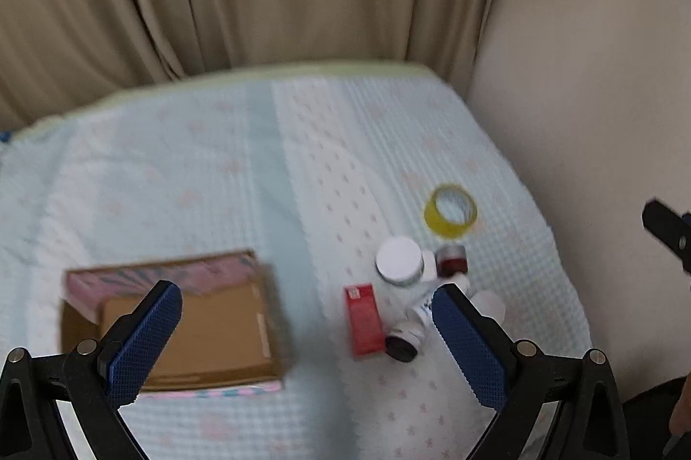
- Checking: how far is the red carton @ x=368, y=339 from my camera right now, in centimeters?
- Depth: 35.4 centimeters.
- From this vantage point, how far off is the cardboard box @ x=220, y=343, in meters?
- 0.370 meters or so.
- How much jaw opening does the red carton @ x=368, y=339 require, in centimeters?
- 4.1 centimeters, roughly.
